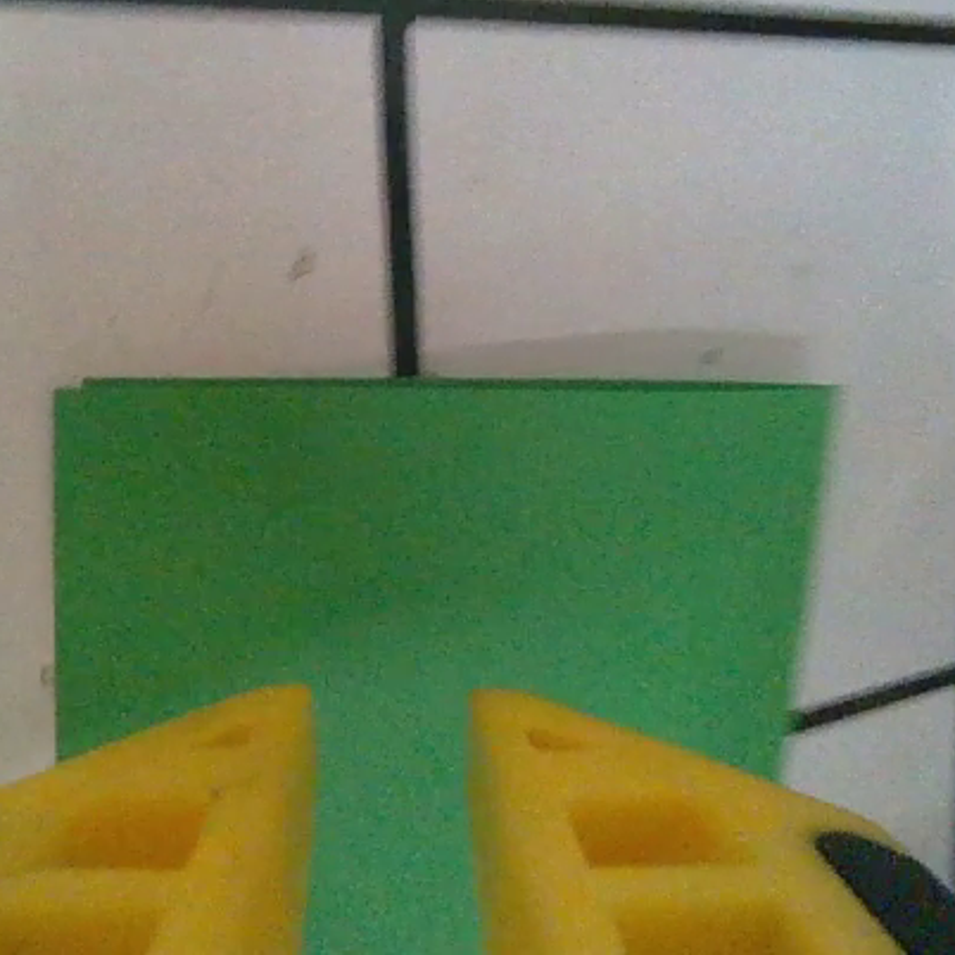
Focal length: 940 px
How much left-right adjustment before the fingers are lined up with the sheet at 438,528 (centimeters)?
-> 0.6 cm right
Forward distance along the approach axis, fingertips to the sheet at 438,528?
(a) 2.5 cm
(b) 1.2 cm
(c) 5.2 cm
(d) 0.6 cm
-> a
